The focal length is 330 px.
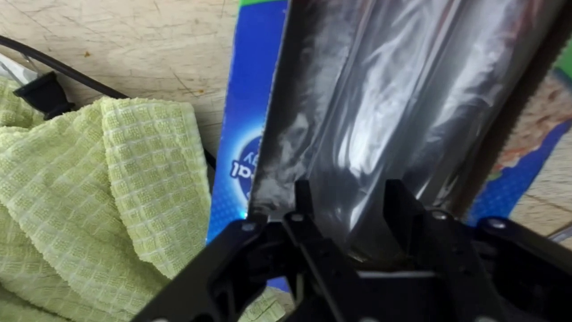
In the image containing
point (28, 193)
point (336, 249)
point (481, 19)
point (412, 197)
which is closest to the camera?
point (336, 249)

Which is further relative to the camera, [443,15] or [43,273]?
[43,273]

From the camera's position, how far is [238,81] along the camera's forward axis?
12.9 centimetres

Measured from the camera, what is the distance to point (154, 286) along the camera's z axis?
0.811 ft

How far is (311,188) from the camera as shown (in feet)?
0.537

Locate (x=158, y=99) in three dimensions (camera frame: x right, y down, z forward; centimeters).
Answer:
(-8.0, -3.9, 20.3)

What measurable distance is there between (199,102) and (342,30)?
0.121m

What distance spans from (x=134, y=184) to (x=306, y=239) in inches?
5.77

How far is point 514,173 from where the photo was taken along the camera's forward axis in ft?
0.409

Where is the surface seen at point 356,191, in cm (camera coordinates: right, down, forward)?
(3.3, 1.4, 16.0)

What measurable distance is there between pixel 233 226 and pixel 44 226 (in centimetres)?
14.7

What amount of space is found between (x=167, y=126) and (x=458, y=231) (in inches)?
6.59

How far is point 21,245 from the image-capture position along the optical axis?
20.7cm

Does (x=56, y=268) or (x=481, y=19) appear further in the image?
(x=56, y=268)

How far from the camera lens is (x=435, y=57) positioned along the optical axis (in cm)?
13.0

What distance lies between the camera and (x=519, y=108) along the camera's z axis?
11.6 centimetres

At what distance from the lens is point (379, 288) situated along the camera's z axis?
0.090 m

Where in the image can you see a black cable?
(67, 69)

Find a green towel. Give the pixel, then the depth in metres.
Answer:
(147, 179), 0.214 metres
